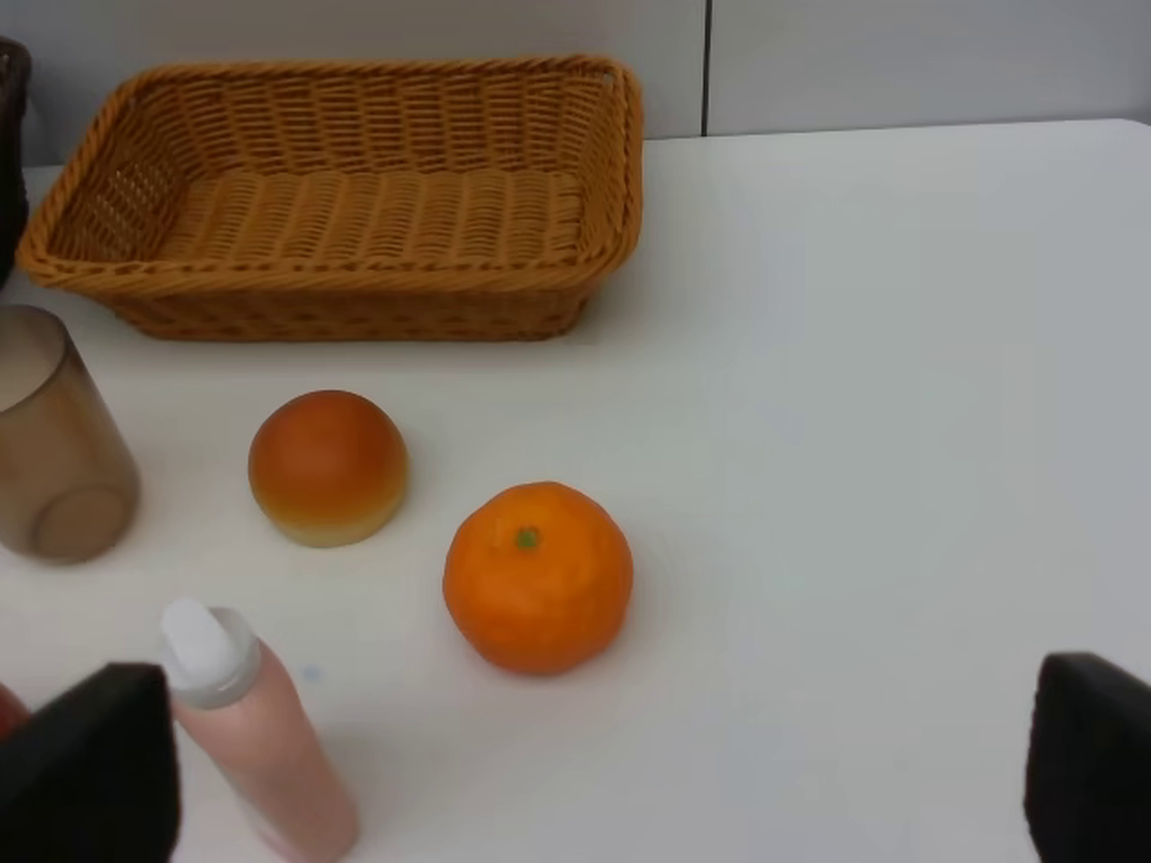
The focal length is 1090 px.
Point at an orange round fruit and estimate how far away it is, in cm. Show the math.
Location: (536, 574)
Edges: (483, 507), (597, 653)
Span in the image = sqrt((597 - 483)^2 + (653 - 507)^2) = 185 px
Actual span: about 7.1 cm
Depth = focal length * actual span / span in the image = 1090 * 7.1 / 185 = 41.8 cm
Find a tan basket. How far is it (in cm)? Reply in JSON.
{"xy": [238, 202], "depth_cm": 64.1}
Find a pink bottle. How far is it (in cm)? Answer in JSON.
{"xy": [238, 705], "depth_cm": 31.9}
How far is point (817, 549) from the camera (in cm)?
46.8
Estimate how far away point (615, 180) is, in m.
0.553
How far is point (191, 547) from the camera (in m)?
0.481
